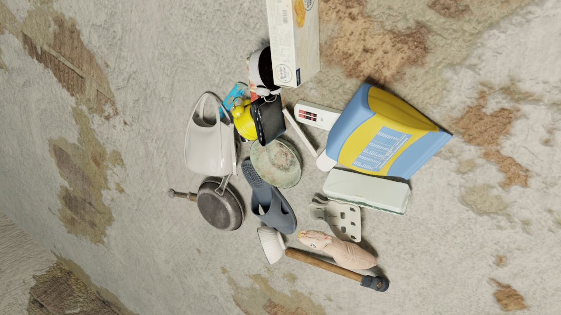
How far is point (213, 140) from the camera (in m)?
1.05
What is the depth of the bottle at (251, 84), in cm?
95.2
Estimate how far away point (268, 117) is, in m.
0.95
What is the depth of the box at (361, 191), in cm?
93.8
